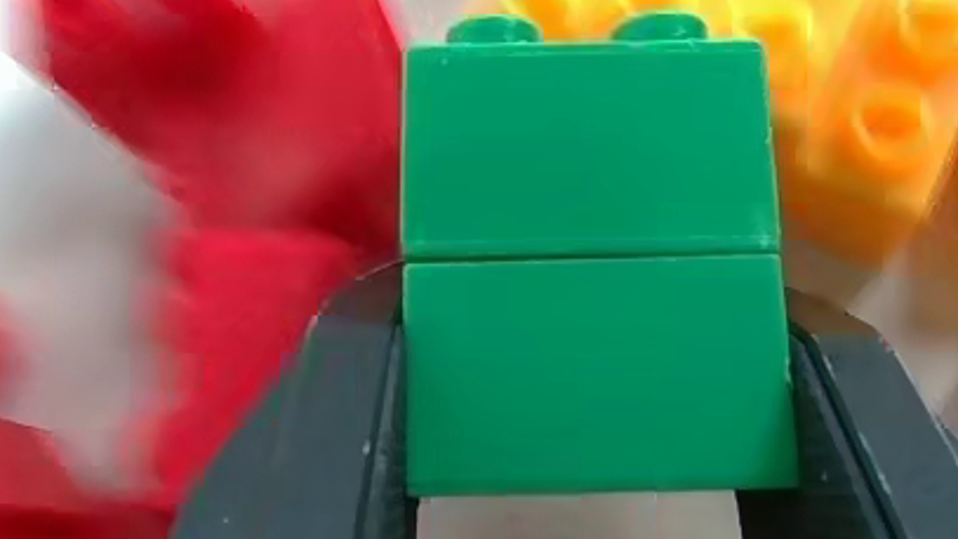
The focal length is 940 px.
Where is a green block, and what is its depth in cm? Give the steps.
Position in the image: (561, 375)
Edges: (596, 261), (602, 491)
Size in the image = √((602 - 596)² + (491 - 261)²) = 230 px
True size ≈ 1.9 cm
Distance from the camera = focal length · true size / size in the image = 940 · 1.9 / 230 = 7.8 cm
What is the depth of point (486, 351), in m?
0.078
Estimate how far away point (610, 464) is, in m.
0.076
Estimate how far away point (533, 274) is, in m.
0.079
